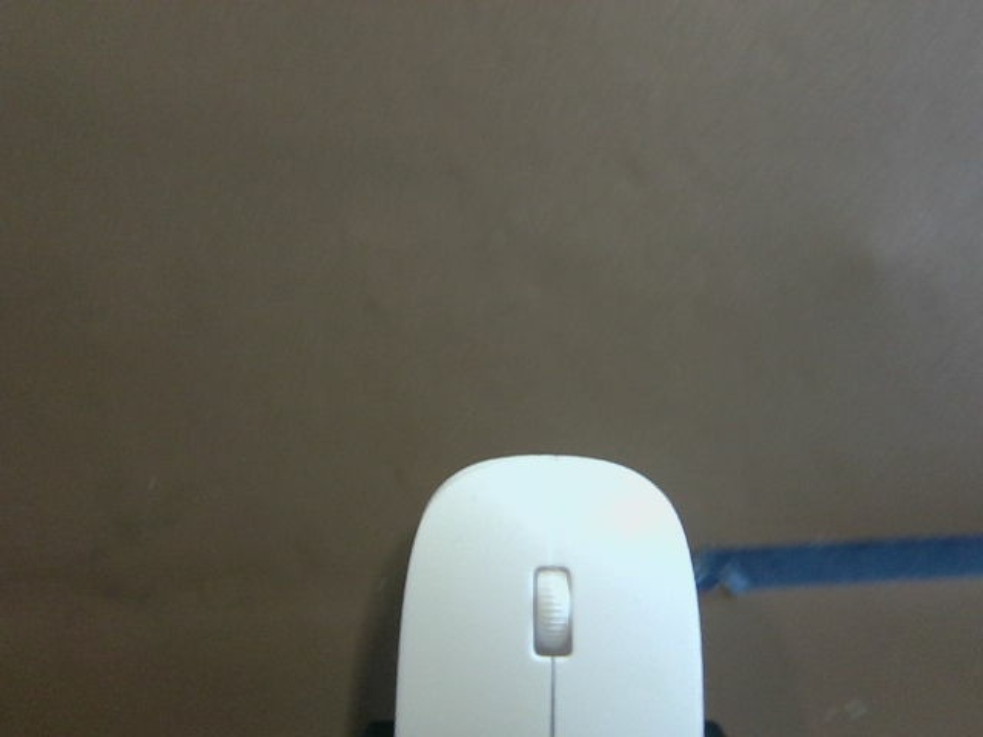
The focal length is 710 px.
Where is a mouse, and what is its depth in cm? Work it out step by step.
Location: (549, 614)
Edges: (404, 595), (696, 595)
Span in pixels = 696 - 404 = 292 px
Physical span: about 5.1 cm
Depth = focal length * physical span / span in pixels = 710 * 5.1 / 292 = 12.4 cm
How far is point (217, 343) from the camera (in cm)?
16.1
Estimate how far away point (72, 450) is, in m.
0.160
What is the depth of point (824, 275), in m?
0.165
